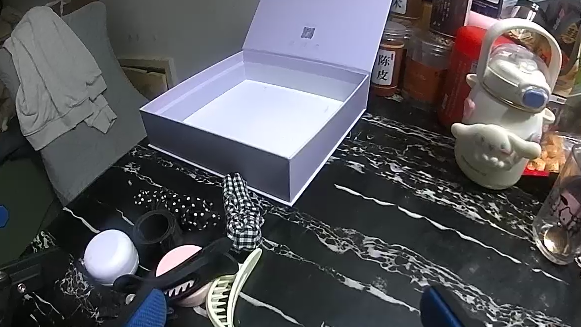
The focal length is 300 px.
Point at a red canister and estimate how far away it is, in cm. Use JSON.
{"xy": [469, 37], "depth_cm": 30.6}
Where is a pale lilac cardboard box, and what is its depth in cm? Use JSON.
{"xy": [268, 113], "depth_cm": 42.2}
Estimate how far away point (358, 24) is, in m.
0.388
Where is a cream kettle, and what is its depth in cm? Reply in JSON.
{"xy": [505, 111], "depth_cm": 24.0}
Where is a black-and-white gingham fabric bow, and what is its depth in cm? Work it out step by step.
Location: (244, 218)
Endpoints: (225, 213), (259, 210)
Size in the image = sqrt((259 - 225)^2 + (213 - 210)^2) = 34 px
Real size ≈ 3.1 cm
Depth = focal length * real size / size in the image = 300 * 3.1 / 34 = 27.4 cm
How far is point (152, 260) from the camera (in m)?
0.258
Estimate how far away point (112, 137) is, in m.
0.829
